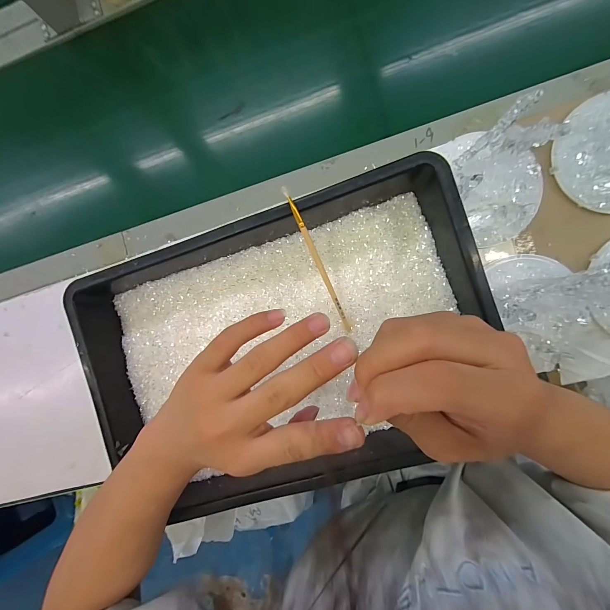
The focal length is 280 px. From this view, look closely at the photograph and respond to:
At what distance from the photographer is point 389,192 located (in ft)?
0.994

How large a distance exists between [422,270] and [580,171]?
0.679 ft

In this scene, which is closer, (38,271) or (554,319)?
(554,319)

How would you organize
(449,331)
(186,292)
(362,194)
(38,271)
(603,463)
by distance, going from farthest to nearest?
(38,271)
(186,292)
(362,194)
(603,463)
(449,331)

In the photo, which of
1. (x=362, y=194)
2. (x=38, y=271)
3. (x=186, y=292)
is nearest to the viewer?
(x=362, y=194)

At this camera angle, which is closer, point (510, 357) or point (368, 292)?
point (510, 357)

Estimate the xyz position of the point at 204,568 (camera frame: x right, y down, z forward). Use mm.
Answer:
(-441, 1156, 1218)

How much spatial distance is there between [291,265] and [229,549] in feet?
4.967

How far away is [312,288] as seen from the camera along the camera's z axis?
322mm

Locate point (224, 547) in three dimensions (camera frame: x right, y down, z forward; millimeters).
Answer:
(-365, 1100, 1262)

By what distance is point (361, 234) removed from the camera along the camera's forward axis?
31.2 centimetres

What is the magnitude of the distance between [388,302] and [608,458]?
7.99 inches

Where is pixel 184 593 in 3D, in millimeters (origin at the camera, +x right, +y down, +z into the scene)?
(-505, 1215, 1170)

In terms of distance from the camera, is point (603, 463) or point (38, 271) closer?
point (603, 463)

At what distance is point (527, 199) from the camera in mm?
313

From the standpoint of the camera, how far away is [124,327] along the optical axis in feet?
1.135

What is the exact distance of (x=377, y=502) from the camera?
0.371m

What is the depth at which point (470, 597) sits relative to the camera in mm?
185

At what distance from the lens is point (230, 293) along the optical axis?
1.076 ft

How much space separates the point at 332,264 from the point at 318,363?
0.187 m

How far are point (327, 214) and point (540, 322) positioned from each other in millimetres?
268

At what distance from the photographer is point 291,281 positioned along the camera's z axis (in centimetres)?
32.3

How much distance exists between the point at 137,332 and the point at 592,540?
1.524 feet
